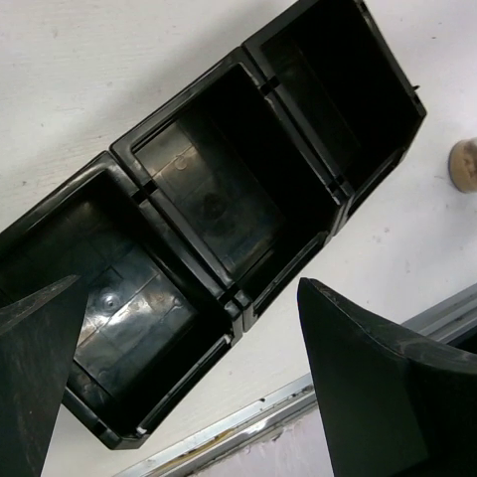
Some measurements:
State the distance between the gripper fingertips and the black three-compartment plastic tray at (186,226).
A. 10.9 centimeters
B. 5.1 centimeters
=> A. 10.9 centimeters
